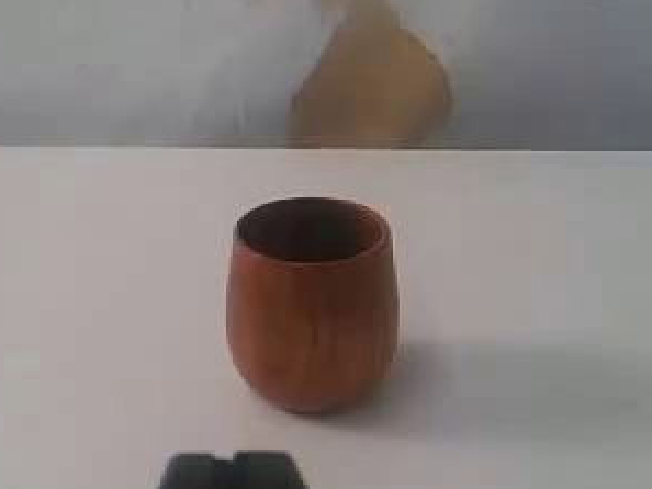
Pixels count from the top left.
The distance from the camera to point 512,389 is 48.4 centimeters.
From the lens, point 648,47 is about 75.8 centimeters away.
Looking at point 479,99 and point 119,430, the one further back is point 479,99.
Along the camera's viewing axis, point 369,69 is 76.2 centimeters out.
From the lens, point 66,349 is about 50.6 centimeters away.
From where the picture was taken, point 18,327 is about 52.5 centimeters away.
